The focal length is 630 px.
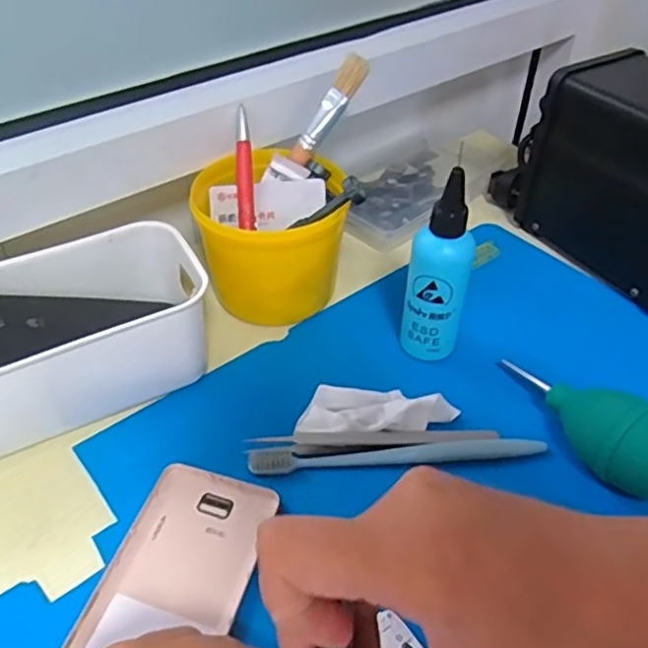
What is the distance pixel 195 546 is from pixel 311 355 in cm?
15.5

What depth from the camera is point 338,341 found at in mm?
453

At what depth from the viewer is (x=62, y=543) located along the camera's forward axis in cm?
33.9

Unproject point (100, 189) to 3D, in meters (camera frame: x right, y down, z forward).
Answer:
(-0.166, -0.100, 0.459)

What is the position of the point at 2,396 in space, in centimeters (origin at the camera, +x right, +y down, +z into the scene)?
(-18.8, 4.2, 36.2)

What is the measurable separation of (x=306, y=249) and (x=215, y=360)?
100 millimetres

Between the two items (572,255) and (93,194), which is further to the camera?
(572,255)

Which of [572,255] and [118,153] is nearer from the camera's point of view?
[118,153]

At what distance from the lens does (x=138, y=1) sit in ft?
3.217

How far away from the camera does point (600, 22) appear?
65.4 centimetres

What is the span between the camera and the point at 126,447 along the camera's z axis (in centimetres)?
38.3

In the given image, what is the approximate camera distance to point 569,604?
0.194 m

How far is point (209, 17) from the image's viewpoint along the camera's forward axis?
3.263 ft

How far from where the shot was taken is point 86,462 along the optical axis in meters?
0.374

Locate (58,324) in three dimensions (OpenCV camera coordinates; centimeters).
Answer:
(-16.6, 0.0, 38.7)

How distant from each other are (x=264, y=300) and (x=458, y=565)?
287 mm

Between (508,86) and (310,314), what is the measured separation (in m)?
0.404

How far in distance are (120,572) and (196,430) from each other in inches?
3.77

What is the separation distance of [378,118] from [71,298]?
1.192 ft

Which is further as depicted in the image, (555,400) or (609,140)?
(609,140)

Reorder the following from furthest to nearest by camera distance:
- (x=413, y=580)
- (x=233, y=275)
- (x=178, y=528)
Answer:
(x=233, y=275)
(x=178, y=528)
(x=413, y=580)

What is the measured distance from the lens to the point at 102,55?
3.373 feet

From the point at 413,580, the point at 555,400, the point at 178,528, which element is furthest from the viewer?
the point at 555,400
